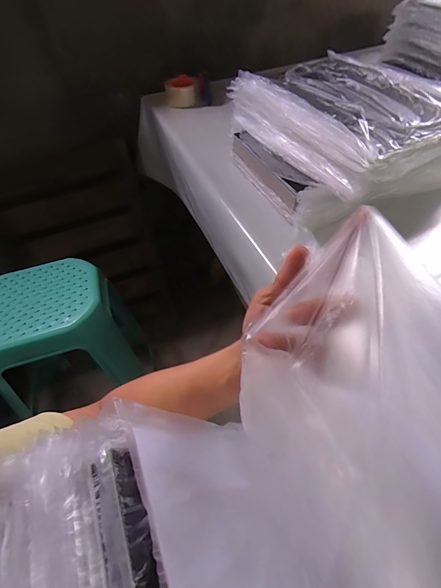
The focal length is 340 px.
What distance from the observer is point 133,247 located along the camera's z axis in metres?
1.32

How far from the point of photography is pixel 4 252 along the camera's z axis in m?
1.15

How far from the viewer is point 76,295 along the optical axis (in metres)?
0.83

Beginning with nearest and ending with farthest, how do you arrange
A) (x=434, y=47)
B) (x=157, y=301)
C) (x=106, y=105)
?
(x=434, y=47) < (x=106, y=105) < (x=157, y=301)

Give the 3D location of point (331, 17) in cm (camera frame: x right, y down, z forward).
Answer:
(39.5, -98.5, 119.9)

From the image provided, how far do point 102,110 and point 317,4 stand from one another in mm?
824

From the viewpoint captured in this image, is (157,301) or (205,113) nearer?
(205,113)

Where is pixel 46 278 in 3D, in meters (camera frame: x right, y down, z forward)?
(-0.450, -0.040, 0.872)

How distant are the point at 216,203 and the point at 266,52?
2.707 ft

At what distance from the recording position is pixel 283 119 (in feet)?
1.96

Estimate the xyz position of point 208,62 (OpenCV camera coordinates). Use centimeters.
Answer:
(-4.1, -81.1, 118.1)

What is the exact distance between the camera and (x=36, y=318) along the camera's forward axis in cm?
79.5

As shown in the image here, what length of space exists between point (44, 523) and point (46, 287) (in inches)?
29.19

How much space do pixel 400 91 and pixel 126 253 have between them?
3.339 ft

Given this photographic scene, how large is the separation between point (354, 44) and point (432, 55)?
25.12 inches

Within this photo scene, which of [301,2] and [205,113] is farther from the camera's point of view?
[301,2]

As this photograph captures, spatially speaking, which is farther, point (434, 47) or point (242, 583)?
point (434, 47)

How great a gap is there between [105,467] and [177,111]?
997 millimetres

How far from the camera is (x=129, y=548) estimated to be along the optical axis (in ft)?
0.62

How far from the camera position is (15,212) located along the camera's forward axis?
1099 millimetres

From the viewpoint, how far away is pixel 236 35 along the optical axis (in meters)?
1.16

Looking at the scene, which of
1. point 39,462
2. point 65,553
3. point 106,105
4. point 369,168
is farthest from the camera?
point 106,105

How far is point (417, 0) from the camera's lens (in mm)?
811
